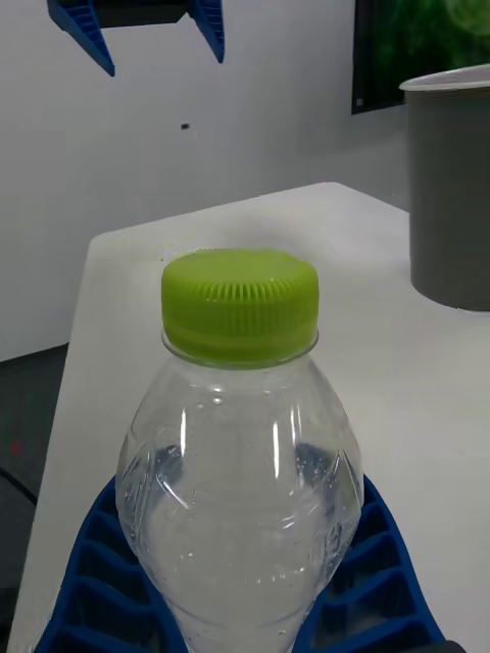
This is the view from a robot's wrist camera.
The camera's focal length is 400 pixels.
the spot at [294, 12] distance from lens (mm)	1508
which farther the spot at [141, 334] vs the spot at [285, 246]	spot at [285, 246]
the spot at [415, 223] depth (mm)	466
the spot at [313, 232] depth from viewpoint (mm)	727
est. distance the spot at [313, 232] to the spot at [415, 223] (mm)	276
